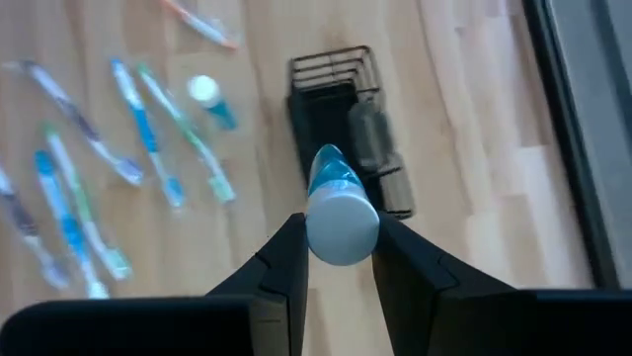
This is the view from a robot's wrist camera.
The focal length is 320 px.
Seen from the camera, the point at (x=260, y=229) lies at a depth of 0.354 m.
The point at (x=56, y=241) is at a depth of 0.334 m.
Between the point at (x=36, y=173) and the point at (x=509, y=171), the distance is 0.533 m.
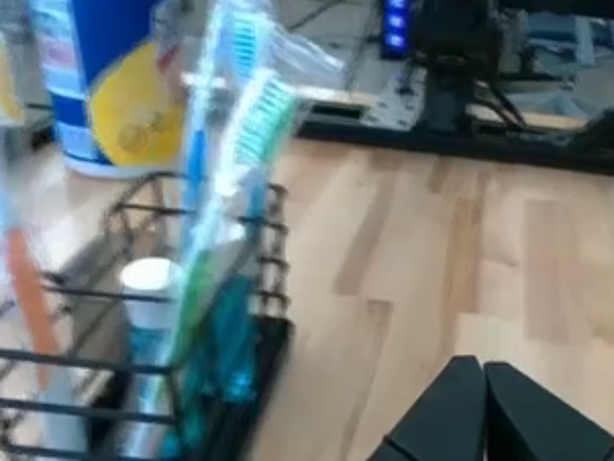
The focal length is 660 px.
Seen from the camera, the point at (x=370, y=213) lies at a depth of 0.561 m.
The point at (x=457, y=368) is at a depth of 0.099 m.
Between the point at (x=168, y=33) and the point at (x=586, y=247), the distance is 0.390 m.
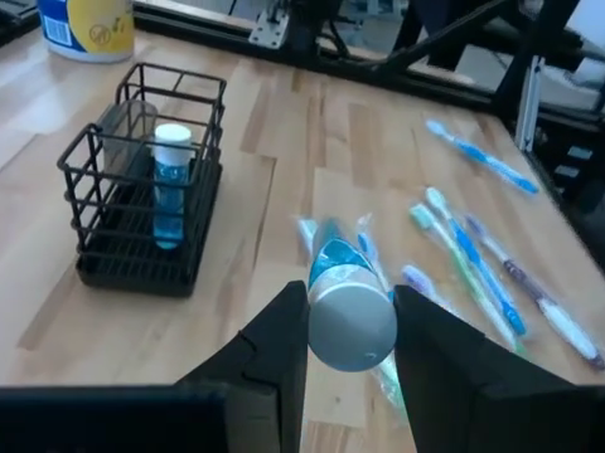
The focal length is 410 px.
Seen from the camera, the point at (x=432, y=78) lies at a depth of 0.732 m.
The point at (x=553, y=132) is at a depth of 0.721 m.
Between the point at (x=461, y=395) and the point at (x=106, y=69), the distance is 0.589 m.
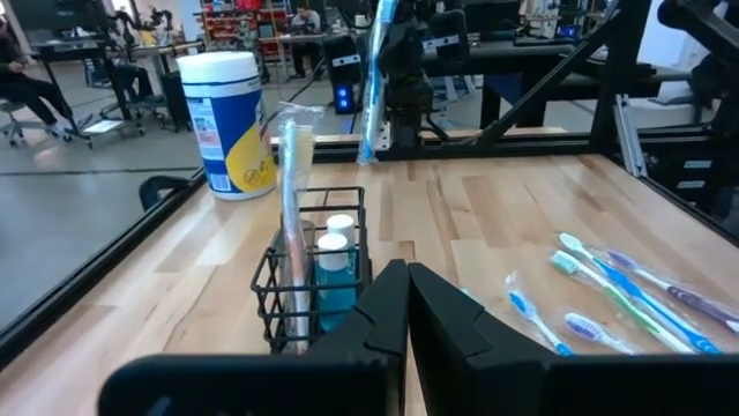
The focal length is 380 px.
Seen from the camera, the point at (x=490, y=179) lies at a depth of 0.619 m.
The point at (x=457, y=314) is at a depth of 0.072 m.
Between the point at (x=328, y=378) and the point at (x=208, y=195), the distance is 0.648 m.
